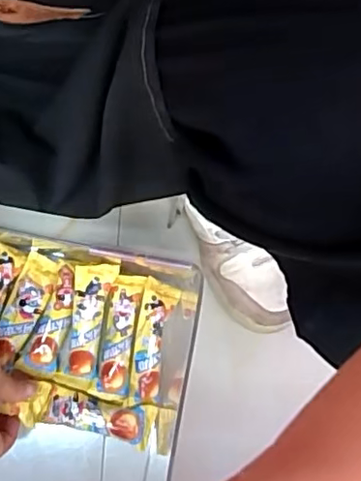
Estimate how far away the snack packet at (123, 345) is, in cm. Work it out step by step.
Edge pixels: (130, 274), (109, 400)
True span ~ 11.3 cm
Span in pixels = sqrt((130 - 109)**2 + (400 - 274)**2) = 128 px
Focal length ~ 580 px
Depth = focal length * true span / span in pixels = 580 * 11.3 / 128 = 51.2 cm
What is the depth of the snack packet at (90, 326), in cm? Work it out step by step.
Edge pixels: (99, 263), (69, 386)
True span ~ 11.2 cm
Span in pixels = sqrt((99 - 69)**2 + (386 - 263)**2) = 127 px
Depth = focal length * true span / span in pixels = 580 * 11.2 / 127 = 51.1 cm
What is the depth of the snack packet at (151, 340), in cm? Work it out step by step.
Edge pixels: (163, 282), (137, 403)
True span ~ 11.1 cm
Span in pixels = sqrt((163 - 137)**2 + (403 - 282)**2) = 124 px
Depth = focal length * true span / span in pixels = 580 * 11.1 / 124 = 51.9 cm
